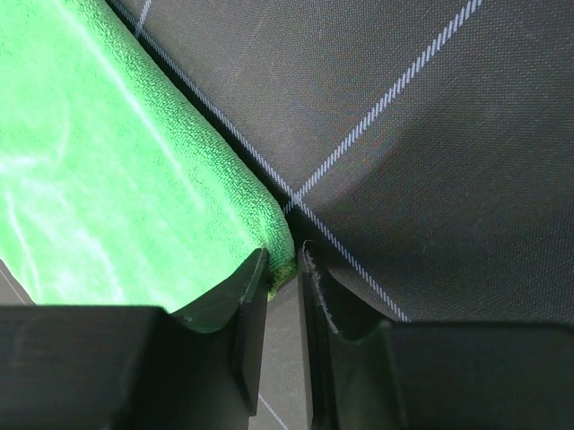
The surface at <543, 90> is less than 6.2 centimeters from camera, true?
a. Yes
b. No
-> b
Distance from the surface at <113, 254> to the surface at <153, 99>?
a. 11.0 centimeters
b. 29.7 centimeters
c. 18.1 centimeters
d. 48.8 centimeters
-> a
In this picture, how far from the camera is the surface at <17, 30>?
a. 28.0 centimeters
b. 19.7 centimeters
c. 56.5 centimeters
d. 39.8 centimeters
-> b
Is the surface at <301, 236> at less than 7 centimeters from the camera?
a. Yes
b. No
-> b
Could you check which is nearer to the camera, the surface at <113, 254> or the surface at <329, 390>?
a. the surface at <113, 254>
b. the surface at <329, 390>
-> b
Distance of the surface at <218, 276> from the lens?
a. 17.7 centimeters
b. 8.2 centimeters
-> a
